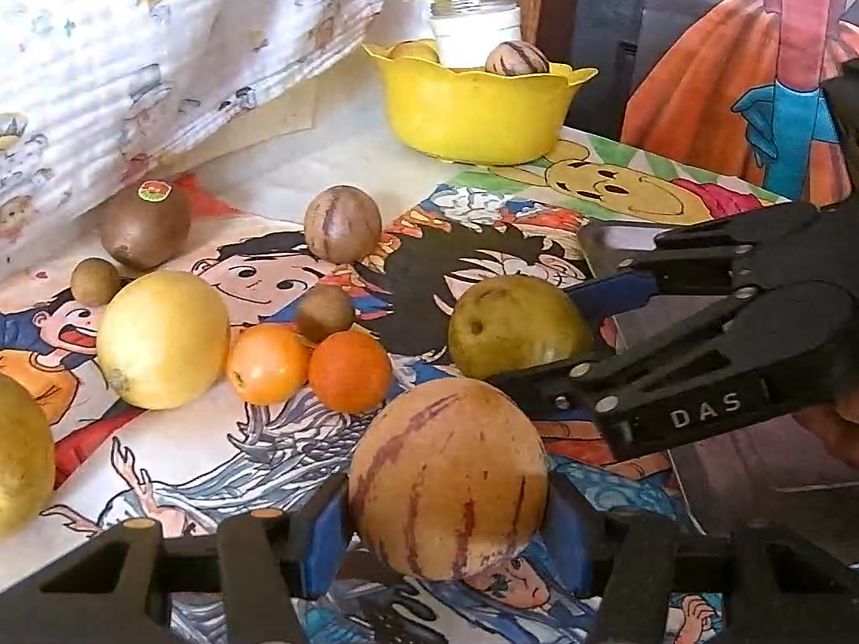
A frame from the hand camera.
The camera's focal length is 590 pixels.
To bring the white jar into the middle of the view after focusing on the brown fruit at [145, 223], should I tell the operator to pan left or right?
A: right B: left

A: right

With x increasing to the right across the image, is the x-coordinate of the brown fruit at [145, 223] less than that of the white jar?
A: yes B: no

A: yes

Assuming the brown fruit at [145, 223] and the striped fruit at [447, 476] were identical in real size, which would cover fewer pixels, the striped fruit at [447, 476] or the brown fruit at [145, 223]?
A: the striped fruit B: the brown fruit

B: the brown fruit

